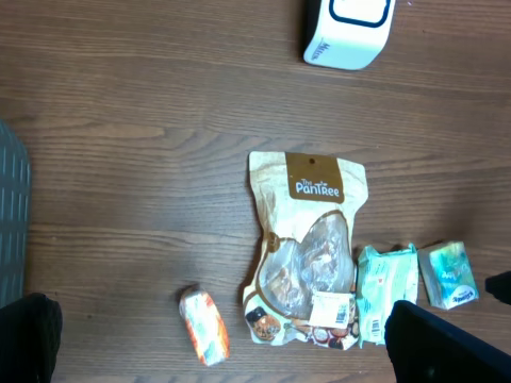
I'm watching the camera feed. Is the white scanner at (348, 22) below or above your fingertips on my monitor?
above
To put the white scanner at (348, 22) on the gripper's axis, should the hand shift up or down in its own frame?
up
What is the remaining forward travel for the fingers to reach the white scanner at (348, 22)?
37.0 cm
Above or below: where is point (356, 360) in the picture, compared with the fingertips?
below
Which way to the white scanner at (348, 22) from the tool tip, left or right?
right
